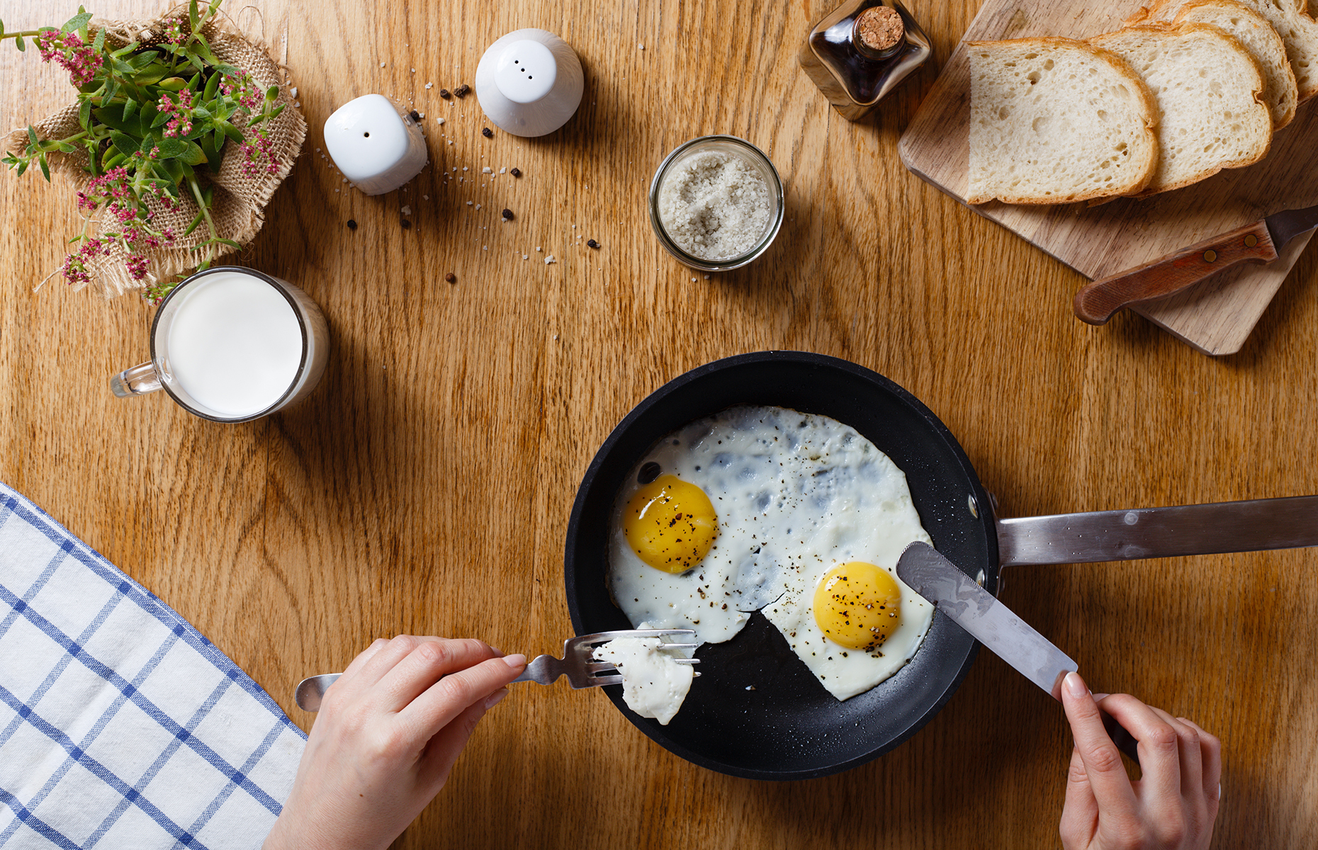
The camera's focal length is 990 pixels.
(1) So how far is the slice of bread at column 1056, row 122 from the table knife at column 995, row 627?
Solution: About 258 mm.
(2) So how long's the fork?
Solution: About 185 mm.
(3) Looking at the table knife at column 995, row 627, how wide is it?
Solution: About 19 mm.
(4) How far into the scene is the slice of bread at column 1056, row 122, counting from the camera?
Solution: About 503 mm.
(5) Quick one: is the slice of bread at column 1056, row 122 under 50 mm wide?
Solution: No.
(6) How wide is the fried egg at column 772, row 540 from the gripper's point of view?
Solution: About 142 mm.
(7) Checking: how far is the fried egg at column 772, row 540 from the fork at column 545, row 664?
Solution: About 132 mm.
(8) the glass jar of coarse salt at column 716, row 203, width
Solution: About 67 mm.
